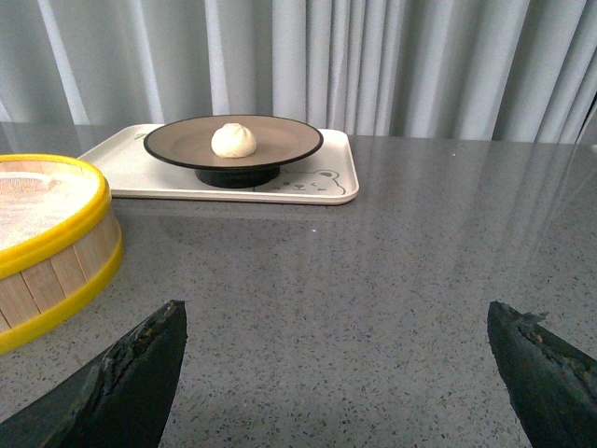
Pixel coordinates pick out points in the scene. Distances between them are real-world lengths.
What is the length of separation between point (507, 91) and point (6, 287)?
75.2 cm

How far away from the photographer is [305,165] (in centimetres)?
53.5

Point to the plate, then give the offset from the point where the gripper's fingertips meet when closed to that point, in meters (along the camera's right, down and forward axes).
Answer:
(290, 142), offset (-0.019, -0.143, 0.418)

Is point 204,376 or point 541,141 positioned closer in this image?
point 204,376

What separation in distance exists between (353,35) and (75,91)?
499 millimetres

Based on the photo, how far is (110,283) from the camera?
300mm

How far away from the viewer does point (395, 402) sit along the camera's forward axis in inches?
8.41

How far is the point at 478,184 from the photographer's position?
0.497 meters

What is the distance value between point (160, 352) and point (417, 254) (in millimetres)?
301

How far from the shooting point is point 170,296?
0.289m

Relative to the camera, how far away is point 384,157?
0.585 meters

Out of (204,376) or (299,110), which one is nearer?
(204,376)

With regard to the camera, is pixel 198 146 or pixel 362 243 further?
pixel 198 146

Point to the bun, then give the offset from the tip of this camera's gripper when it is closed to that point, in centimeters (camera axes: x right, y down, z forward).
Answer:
(234, 140), offset (-8.8, -13.3, 36.5)

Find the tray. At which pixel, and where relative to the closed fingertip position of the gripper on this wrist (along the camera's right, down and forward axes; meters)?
(317,187), offset (0.016, -0.074, 0.366)

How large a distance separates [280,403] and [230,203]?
0.858 ft

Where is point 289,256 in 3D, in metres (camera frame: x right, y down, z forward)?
(-0.008, 0.025, 0.341)

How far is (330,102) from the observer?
2.143ft

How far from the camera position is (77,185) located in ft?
1.147

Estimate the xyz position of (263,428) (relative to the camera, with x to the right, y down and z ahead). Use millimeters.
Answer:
(-19, 108, 198)
